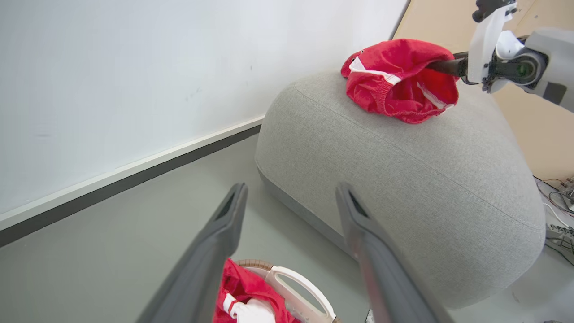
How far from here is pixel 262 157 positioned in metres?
0.526

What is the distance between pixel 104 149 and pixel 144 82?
16.2 cm

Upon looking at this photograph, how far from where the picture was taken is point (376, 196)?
385 millimetres

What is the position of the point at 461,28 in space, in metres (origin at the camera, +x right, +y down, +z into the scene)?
(0.897, -0.743, 1.066)

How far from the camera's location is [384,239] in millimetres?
73

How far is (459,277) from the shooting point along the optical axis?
0.355 metres

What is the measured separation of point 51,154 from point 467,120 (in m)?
0.807

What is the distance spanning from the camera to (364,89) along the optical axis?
374 mm

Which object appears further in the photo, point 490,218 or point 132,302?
point 132,302

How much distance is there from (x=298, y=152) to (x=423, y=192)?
0.230 m

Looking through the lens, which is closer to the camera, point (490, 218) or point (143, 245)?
point (490, 218)

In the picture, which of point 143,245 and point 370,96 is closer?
point 370,96

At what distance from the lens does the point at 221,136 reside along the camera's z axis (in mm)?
694

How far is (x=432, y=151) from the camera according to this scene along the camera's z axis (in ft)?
1.174

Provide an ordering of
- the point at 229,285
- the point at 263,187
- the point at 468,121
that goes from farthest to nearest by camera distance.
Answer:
the point at 263,187 → the point at 468,121 → the point at 229,285

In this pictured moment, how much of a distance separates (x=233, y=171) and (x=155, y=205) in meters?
0.234

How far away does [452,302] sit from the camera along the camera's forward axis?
0.388m

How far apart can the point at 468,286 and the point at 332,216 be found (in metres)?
0.261

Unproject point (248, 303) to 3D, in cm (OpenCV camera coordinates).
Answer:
(-5.2, 17.7, 28.7)

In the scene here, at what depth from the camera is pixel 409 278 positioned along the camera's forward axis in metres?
0.061

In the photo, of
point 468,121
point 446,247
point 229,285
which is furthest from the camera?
point 468,121

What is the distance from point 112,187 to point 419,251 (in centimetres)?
66.1

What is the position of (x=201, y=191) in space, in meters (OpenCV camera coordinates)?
(-0.236, 0.055, 0.594)
